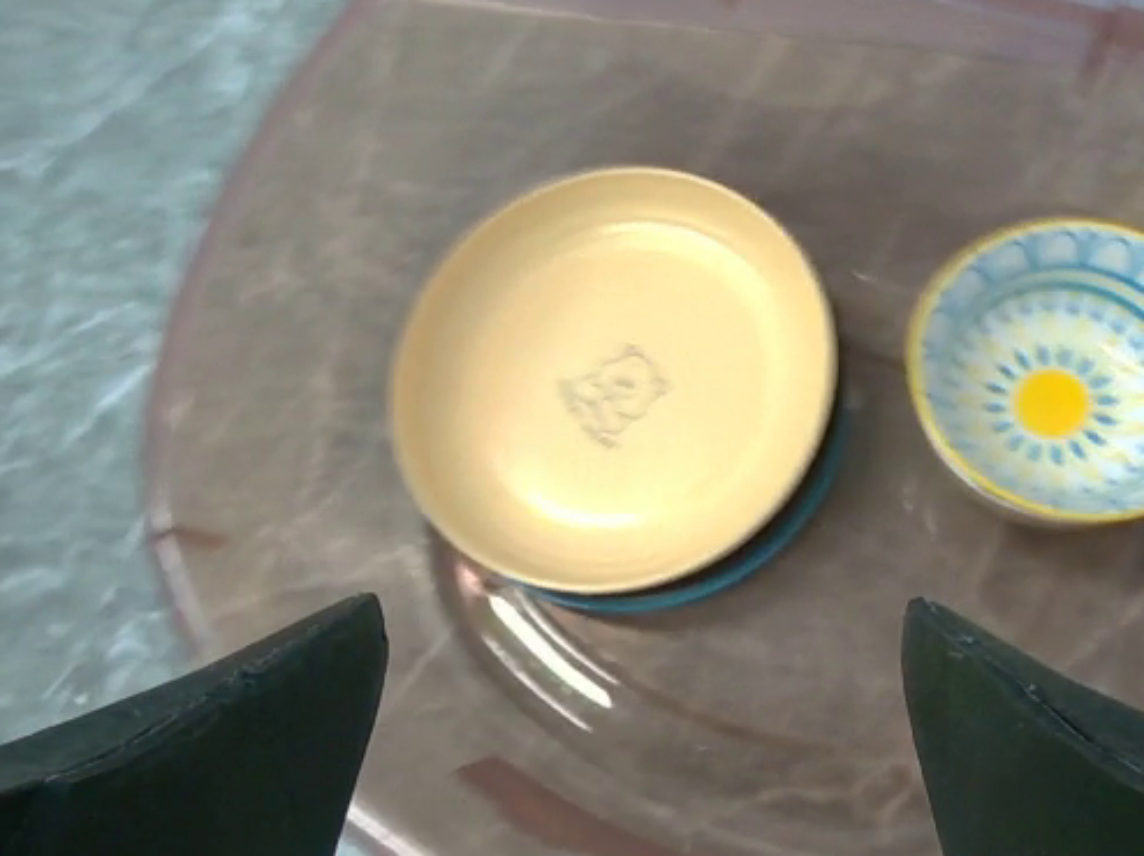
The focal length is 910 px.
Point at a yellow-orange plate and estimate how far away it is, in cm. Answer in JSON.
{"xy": [614, 373], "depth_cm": 42.2}
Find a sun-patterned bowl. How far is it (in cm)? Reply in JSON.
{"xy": [1078, 357], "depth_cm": 38.4}
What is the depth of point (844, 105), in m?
0.481
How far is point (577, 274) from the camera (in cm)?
43.3
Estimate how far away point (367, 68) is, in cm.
55.0
